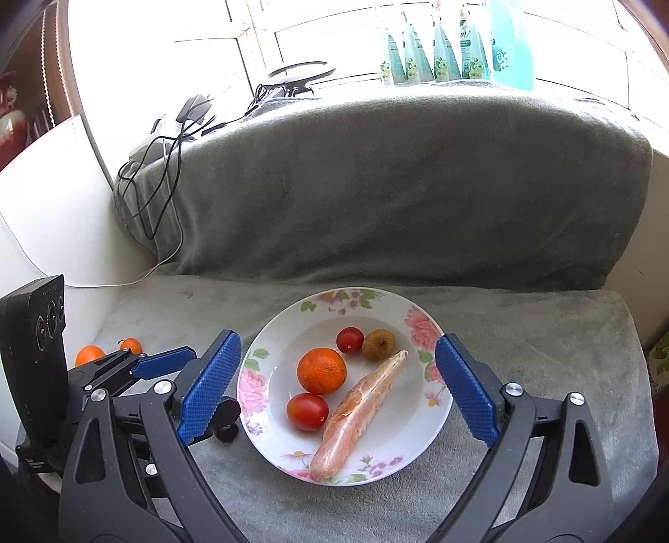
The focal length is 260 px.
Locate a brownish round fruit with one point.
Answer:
(378,343)

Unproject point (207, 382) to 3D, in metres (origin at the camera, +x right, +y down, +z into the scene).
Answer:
(-0.045, 0.042, 0.076)

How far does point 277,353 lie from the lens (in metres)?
0.228

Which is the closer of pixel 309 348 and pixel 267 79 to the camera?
pixel 309 348

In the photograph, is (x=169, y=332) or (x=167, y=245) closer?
(x=169, y=332)

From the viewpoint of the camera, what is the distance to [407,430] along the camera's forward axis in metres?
0.150

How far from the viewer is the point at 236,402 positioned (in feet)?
0.429

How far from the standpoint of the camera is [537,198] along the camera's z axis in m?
0.178

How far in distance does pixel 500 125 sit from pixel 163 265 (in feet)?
1.882

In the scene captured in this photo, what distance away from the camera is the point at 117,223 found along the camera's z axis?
0.386 m

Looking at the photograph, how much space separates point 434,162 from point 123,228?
1.864ft

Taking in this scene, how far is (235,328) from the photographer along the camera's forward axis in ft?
0.921

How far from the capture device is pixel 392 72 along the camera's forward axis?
438mm

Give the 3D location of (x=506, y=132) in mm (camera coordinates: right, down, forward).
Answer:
(139, -108, 156)

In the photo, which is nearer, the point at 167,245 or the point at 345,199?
the point at 345,199

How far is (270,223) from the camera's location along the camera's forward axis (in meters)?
0.301

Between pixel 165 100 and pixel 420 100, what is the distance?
624mm

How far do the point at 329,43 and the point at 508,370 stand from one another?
3.543 feet

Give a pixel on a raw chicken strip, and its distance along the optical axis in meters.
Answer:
[360, 413], 0.154 meters

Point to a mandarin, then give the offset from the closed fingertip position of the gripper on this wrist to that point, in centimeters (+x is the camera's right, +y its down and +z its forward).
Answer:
[322, 371], offset (-1.2, 4.6, 5.5)

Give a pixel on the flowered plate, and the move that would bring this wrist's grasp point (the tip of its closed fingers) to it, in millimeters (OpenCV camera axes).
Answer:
[421, 330], offset (71, 19, 75)
